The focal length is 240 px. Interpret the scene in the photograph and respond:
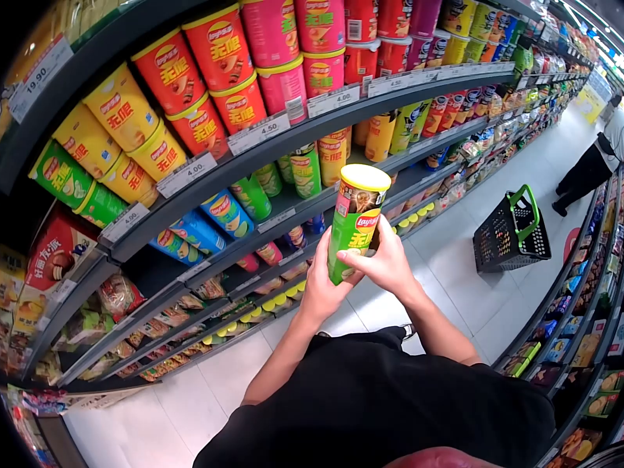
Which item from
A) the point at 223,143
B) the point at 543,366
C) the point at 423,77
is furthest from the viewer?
the point at 543,366

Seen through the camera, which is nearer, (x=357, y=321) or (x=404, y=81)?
(x=404, y=81)

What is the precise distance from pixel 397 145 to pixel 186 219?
572 millimetres

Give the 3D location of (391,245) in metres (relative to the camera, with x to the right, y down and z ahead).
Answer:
(0.120, 0.017, 0.349)

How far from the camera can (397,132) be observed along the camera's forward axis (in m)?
0.563

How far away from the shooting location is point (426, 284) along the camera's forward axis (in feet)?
5.038

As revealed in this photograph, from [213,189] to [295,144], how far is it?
0.165 metres

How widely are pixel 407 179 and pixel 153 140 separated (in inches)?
36.62

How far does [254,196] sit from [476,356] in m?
0.581

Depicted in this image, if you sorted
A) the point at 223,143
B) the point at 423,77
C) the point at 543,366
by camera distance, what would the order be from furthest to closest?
the point at 543,366 > the point at 423,77 > the point at 223,143

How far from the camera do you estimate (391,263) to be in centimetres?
34.0

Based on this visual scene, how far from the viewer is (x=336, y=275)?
0.408m

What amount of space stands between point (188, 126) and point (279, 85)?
0.139 m

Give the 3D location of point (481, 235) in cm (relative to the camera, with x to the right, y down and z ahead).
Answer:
(118.2, -0.1, 137.9)

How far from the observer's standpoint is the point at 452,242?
5.086 feet

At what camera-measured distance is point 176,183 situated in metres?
0.323

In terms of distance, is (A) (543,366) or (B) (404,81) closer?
(B) (404,81)

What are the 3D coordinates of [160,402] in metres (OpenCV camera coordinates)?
(-1.168, 1.212, 1.167)

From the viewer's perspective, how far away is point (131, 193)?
11.48 inches

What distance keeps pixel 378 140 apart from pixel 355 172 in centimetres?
33.0

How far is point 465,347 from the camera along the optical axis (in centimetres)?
33.7

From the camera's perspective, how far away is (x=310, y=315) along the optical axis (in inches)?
15.36
